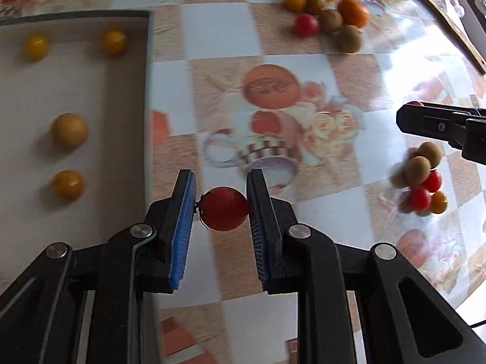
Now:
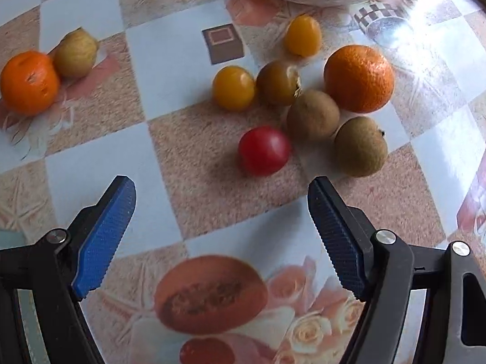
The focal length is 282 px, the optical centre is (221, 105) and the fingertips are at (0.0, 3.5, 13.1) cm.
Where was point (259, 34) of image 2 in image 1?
out of view
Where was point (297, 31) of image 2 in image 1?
out of view
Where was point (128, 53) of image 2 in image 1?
out of view
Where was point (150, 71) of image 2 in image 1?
out of view
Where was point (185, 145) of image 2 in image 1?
[267, 17]
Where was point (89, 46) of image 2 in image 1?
out of view
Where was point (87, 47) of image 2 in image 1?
out of view
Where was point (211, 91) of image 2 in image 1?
[282, 0]
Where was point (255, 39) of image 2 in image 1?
out of view
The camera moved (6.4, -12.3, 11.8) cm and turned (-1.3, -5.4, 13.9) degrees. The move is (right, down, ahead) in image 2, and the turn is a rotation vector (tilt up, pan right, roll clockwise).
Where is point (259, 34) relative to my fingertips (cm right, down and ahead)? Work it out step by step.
In image 1: out of view, so can't triangulate
Depth by eye ≈ 16.1 cm
Right of the camera ≈ 2.3 cm
Down from the camera ≈ -4.2 cm
From the fingertips = (right, down, depth) − fingertips = (2.3, -4.2, 16.1) − (0.0, 3.5, 13.1) = (2.3, -7.7, 3.0) cm
Would the fingertips close on that exact spot? no
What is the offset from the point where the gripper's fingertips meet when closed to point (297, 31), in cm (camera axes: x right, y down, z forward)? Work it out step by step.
In image 1: out of view, so can't triangulate
Depth by eye ≈ 14.2 cm
Right of the camera ≈ 4.1 cm
Down from the camera ≈ -3.9 cm
From the fingertips = (right, down, depth) − fingertips = (4.1, -3.9, 14.2) − (0.0, 3.5, 13.1) = (4.1, -7.4, 1.1) cm
Would the fingertips close on that exact spot? no
